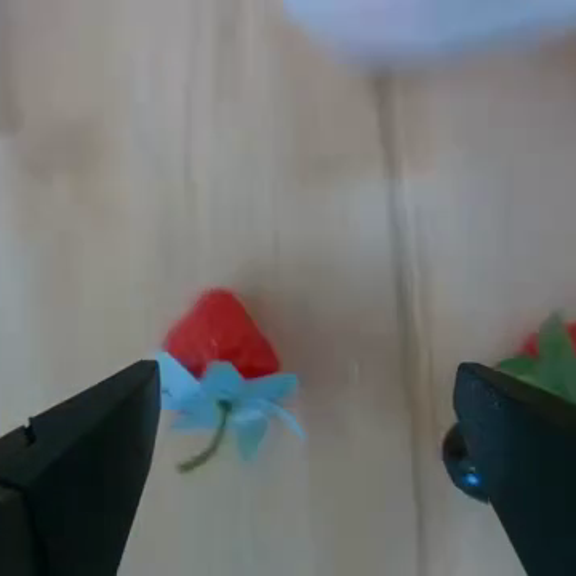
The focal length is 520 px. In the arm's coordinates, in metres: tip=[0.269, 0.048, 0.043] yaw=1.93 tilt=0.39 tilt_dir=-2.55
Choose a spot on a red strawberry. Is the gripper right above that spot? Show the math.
Red strawberry: pixel (216, 335)
Where the gripper would land: (311, 361)
Gap right in the picture ≈ -0.027 m
Gap up in the picture ≈ 0.009 m
Picture right, in the arm's axes = (cos(yaw), sin(yaw)) = (cos(1.93), sin(1.93)) = (-0.352, 0.936)
Picture up, in the arm's axes = (-sin(yaw), cos(yaw)) = (-0.936, -0.352)
Move = gap right · picture right + gap up · picture up = -0.027 · (-0.352, 0.936) + 0.009 · (-0.936, -0.352) = (0.001, -0.028) m
Target = tip + move = (0.269, 0.048) + (0.001, -0.028) = (0.270, 0.020) m
Distance to move = √(0.001² + (-0.028)²) = 0.028 m
Lined up (within 0.02 m)? 0.028 ≥ 0.02, so no
